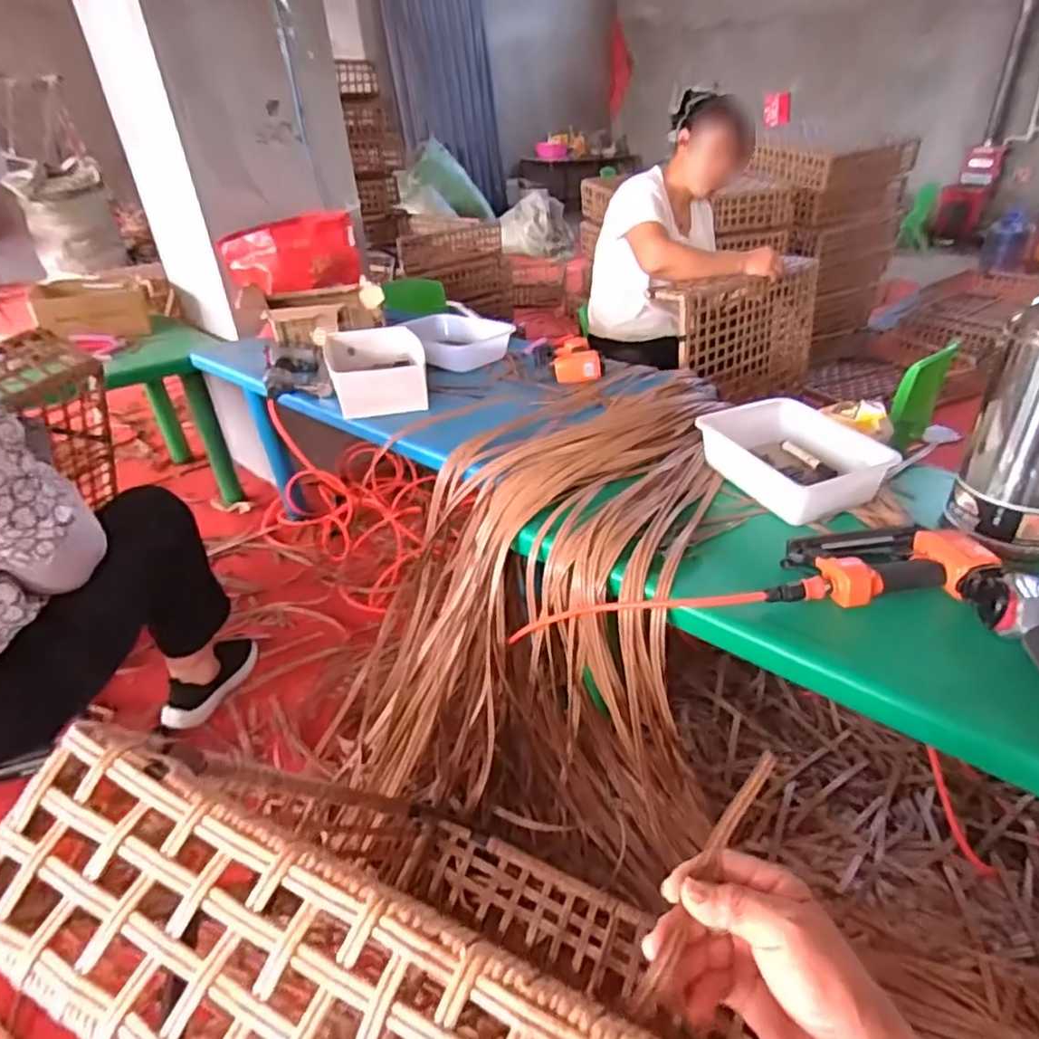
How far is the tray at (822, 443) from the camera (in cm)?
104.5
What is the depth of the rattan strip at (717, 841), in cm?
37.7
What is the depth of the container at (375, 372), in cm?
136.7
